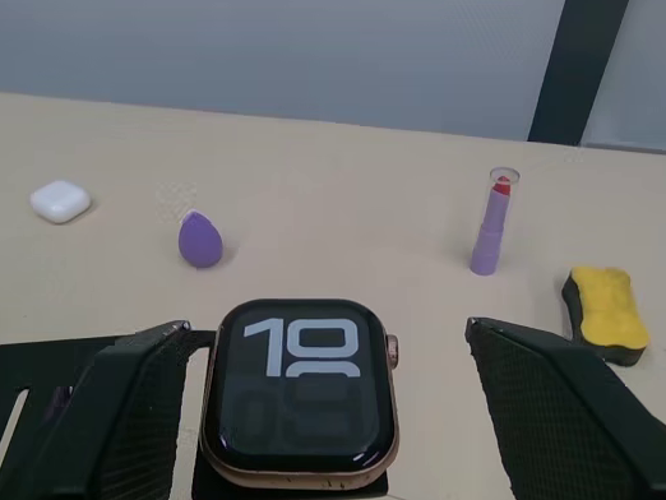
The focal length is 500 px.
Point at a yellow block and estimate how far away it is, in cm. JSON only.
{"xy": [605, 313], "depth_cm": 32.0}
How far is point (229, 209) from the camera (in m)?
0.47
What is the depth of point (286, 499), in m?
0.09
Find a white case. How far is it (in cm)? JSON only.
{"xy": [60, 202], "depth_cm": 47.8}
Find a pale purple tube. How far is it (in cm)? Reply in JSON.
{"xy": [490, 222], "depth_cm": 35.4}
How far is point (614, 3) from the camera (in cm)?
54.8
